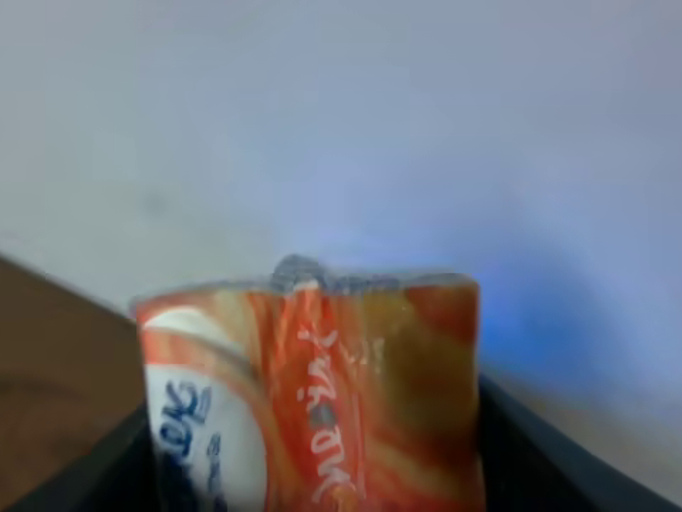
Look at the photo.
For pixel column 580, row 270 versus pixel column 296, row 268, closer to the camera is pixel column 580, row 270.
Between pixel column 68, row 316 and pixel column 242, row 94, the one lying at greater depth is pixel column 68, row 316.
Pixel column 523, row 330 and pixel column 625, row 50 are 118 mm apart.
Along the camera's viewing axis, pixel column 303, row 167 is 196 mm out.
The Euclidean distance from pixel column 296, row 268 to pixel column 68, row 316 measures 240 mm.
The distance separating pixel column 303, row 167 and pixel column 580, row 270 is roughly 115 mm.
